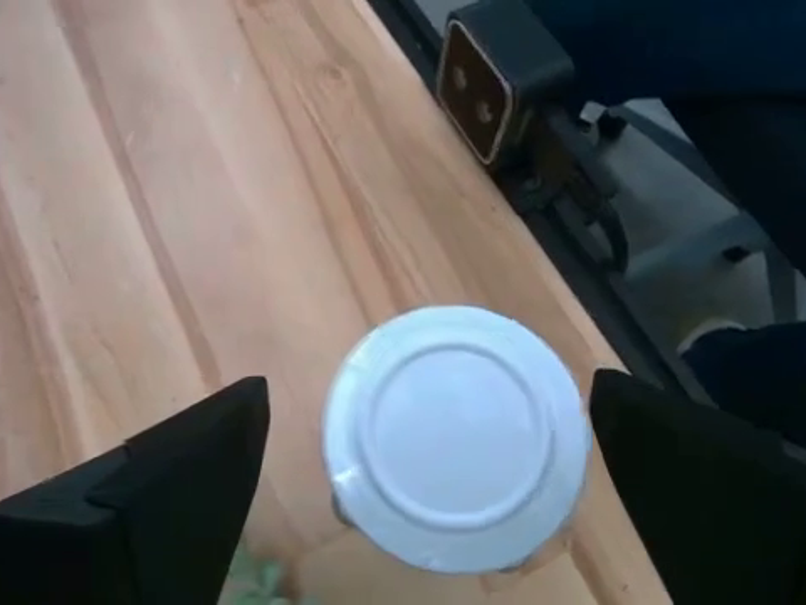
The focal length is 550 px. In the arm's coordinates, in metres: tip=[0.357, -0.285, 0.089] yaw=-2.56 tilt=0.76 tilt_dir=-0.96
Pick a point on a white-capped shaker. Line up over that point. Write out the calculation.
White-capped shaker: pixel (454, 434)
Going straight down, the gripper lands at: (432, 403)
Error right in the image ≈ 0.002 m
Error up in the image ≈ -0.010 m
Image right, in the arm's axes = (cos(yaw), sin(yaw)) = (cos(-2.56), sin(-2.56)) = (-0.836, -0.549)
Image up, in the arm's axes = (-sin(yaw), cos(yaw)) = (0.549, -0.836)
Move = error right · image right + error up · image up = 0.002 · (-0.836, -0.549) + (-0.010) · (0.549, -0.836) = (-0.007, 0.007) m
Goal = tip + move = (0.357, -0.285) + (-0.007, 0.007) = (0.350, -0.278) m
Distance to move = √((-0.007)² + 0.007²) = 0.010 m
Lined up already (within 0.02 m)? 0.010 < 0.02, so yes
